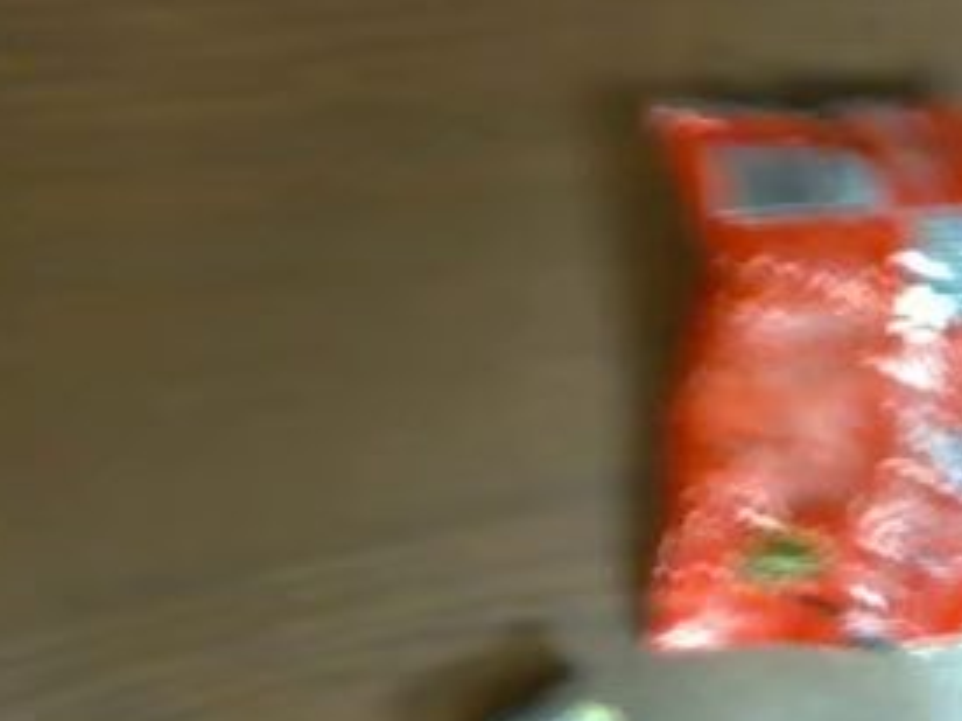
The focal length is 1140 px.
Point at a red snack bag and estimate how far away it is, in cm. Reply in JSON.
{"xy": [851, 204], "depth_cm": 30.7}
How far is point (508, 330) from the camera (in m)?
0.329
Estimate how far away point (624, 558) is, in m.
0.342
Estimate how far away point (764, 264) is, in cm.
30.7
